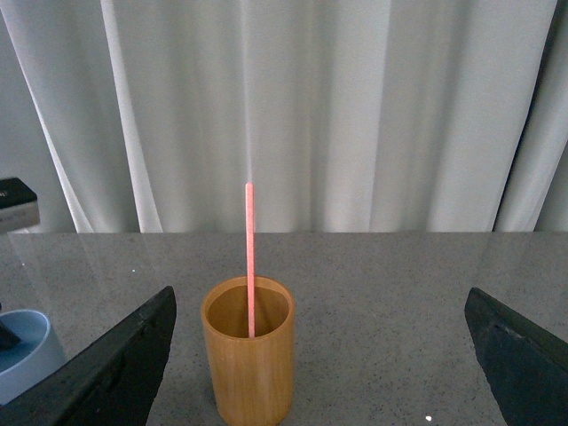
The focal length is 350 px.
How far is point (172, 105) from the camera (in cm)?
54.4
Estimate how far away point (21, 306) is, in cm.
49.7
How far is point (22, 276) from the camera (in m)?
0.56
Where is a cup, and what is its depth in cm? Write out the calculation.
Location: (251, 370)
Opposite edges: (207, 351), (293, 351)
Span in pixels = 293 - 207 = 86 px
Physical span ≈ 7.5 cm
Depth = focal length × physical span / span in pixels = 350 × 7.5 / 86 = 30.5 cm
